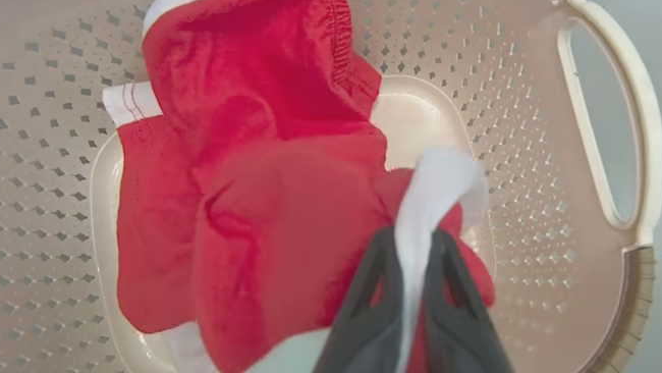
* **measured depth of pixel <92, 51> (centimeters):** 24.5
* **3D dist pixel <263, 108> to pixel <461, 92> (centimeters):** 10.6
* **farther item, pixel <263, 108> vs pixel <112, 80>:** pixel <112, 80>
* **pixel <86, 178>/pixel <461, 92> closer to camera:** pixel <461, 92>
